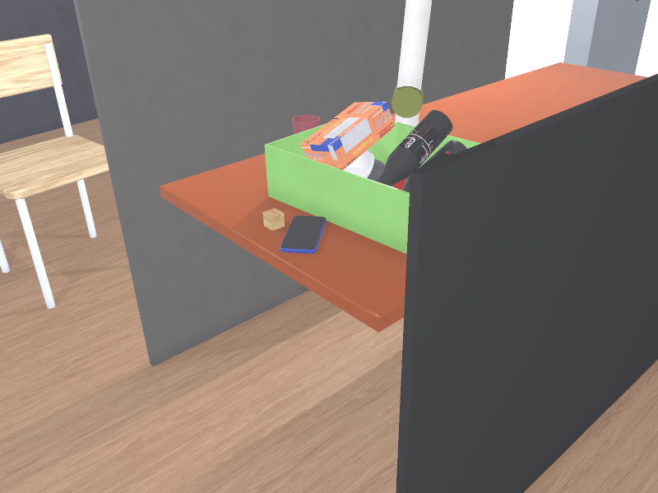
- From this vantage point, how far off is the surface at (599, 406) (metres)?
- 1.65 metres
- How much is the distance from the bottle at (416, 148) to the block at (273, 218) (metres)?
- 0.31 metres
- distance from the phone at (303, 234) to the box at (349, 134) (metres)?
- 0.24 metres
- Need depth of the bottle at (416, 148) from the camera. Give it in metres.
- 1.20 metres
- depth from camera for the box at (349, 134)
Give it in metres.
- 1.25 metres
